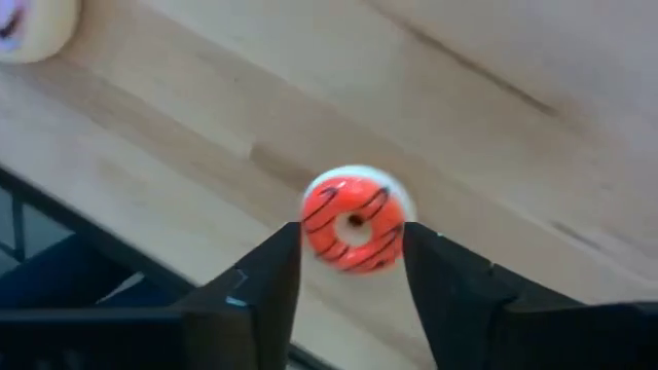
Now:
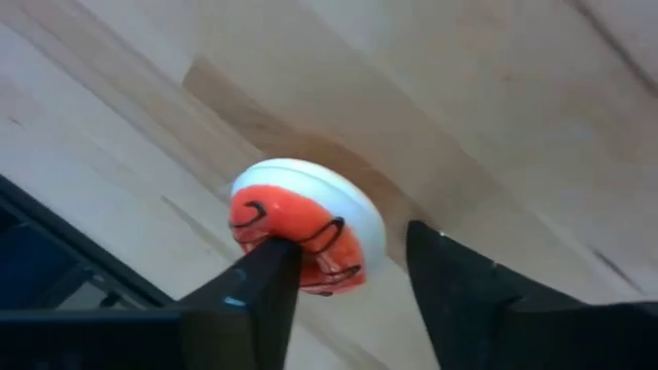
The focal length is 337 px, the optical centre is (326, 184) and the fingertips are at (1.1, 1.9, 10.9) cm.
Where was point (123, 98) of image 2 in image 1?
[209, 174]
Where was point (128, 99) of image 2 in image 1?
[212, 174]
